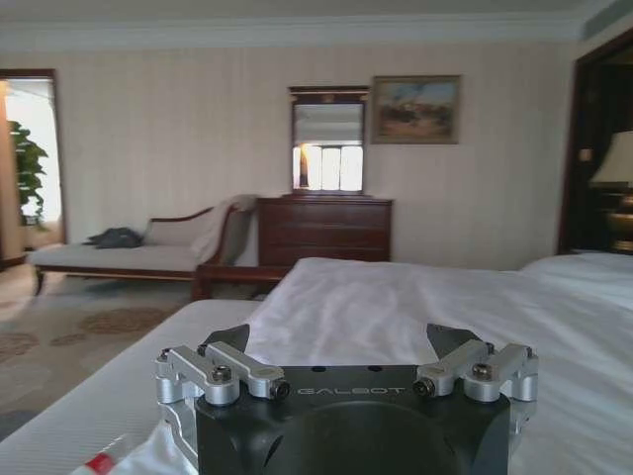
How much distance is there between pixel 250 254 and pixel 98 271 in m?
1.25

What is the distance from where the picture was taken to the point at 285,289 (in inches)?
53.28

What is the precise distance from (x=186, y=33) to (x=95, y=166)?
1548 millimetres

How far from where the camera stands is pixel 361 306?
1.13 metres

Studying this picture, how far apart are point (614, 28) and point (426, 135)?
1514 millimetres

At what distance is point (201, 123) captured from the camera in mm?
3681

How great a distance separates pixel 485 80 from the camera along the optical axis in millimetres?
3451

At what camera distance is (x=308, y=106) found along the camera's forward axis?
3564mm

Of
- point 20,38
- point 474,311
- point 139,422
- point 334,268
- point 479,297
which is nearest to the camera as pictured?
point 139,422

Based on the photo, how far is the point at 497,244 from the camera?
11.874 ft

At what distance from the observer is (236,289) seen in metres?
3.49

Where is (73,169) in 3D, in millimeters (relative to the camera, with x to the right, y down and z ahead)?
(-2413, -724, 3822)

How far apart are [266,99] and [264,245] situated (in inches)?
54.22

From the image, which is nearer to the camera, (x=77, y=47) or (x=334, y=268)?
(x=334, y=268)

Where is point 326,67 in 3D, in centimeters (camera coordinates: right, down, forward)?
(7.6, -159.2, 353.6)

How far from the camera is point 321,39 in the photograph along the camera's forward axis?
3.50 metres

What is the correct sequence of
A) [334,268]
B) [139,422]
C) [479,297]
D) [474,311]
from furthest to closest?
[334,268]
[479,297]
[474,311]
[139,422]

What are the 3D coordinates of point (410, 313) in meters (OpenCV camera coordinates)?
(0.251, 0.191, 1.063)

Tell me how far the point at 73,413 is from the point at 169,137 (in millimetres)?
3272

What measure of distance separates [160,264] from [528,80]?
352.5 cm

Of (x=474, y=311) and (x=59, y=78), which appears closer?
(x=474, y=311)

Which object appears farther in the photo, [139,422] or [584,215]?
[584,215]

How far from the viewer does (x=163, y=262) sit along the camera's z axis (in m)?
3.15
